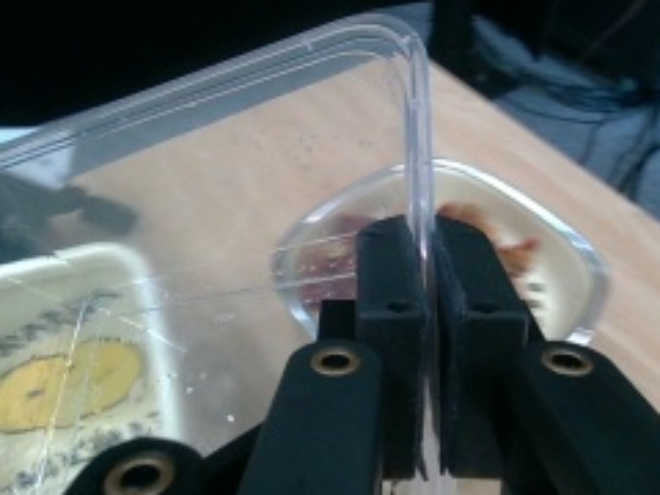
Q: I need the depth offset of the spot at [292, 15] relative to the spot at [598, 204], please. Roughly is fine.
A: Depth-wise, the spot at [292, 15] exceeds the spot at [598, 204] by 93cm.
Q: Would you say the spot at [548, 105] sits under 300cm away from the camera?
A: Yep
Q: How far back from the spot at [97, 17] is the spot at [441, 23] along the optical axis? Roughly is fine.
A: Behind the spot at [97, 17], at a greater camera distance, sits the spot at [441, 23], by 33cm.
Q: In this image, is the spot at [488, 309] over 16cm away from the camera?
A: Nope
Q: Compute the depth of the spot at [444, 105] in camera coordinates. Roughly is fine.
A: The distance between the lens and the spot at [444, 105] is 60cm.
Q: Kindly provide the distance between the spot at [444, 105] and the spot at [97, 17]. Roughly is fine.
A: In the real scene, the spot at [444, 105] and the spot at [97, 17] are separated by 88cm, point to point.
